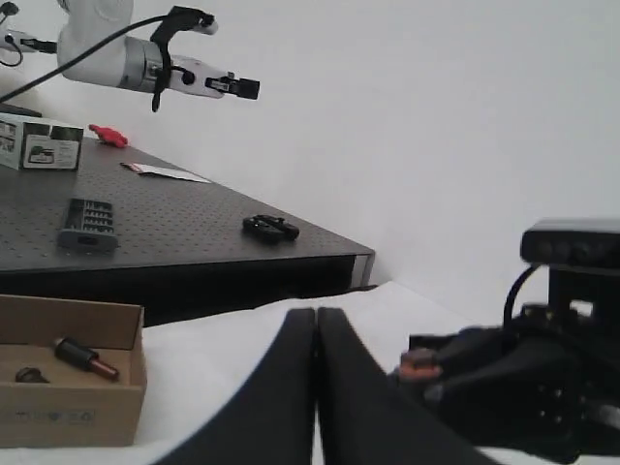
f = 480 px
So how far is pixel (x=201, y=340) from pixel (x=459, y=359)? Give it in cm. 38.9 centimeters.
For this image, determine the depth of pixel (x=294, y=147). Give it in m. 1.132 meters.
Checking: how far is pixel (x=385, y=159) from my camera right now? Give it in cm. 96.3 centimeters.
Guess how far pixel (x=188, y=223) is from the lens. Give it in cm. 84.0 centimeters.
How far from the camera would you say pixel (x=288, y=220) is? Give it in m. 1.066 meters.
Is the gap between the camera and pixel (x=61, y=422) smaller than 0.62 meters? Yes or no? Yes.
